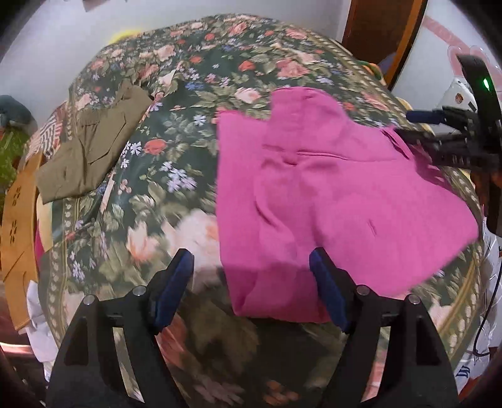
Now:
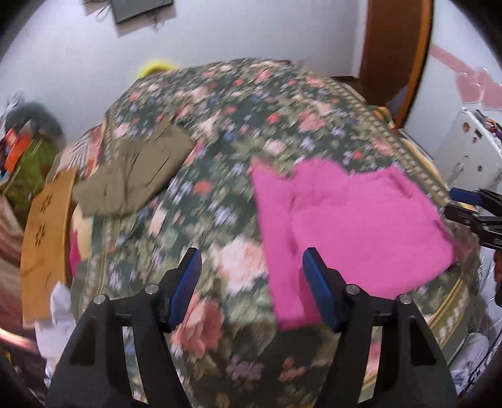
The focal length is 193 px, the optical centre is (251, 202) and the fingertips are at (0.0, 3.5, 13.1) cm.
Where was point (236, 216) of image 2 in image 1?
[193, 181]
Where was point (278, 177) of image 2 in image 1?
[250, 121]
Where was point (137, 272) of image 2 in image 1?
[94, 260]
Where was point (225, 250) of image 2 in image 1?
[181, 228]
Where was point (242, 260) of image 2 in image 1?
[203, 243]
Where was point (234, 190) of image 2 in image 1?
[194, 146]
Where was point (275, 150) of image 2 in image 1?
[248, 97]
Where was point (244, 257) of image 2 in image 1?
[206, 239]
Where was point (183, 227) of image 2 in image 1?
[130, 200]
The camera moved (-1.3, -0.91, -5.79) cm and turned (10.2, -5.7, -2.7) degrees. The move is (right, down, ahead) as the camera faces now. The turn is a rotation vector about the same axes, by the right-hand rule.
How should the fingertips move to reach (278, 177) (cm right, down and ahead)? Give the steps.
Match in image 1: (250, 121)
Lens distortion: too large to triangulate
Depth ≈ 24.7 cm
Right of the camera = (x - centre x) · depth / focal length = (278 - 251) · 24.7 / 193 = 3.5 cm
Down from the camera = (y - centre y) · depth / focal length = (177 - 202) · 24.7 / 193 = -3.2 cm
Offset = (right, down, depth) - fingertips = (3.5, -3.2, 24.7) - (0.0, 3.5, 13.1) = (3.5, -6.7, 11.6) cm
Between the fingers? no
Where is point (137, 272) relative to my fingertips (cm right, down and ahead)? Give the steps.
Match in image 1: (94, 260)
Lens distortion: too large to triangulate
Depth ≈ 23.5 cm
Right of the camera ≈ -16.8 cm
Down from the camera ≈ 10.4 cm
Offset = (right, down, depth) - fingertips = (-16.8, 10.4, 23.5) - (0.0, 3.5, 13.1) = (-16.8, 6.9, 10.4) cm
Between the fingers? no
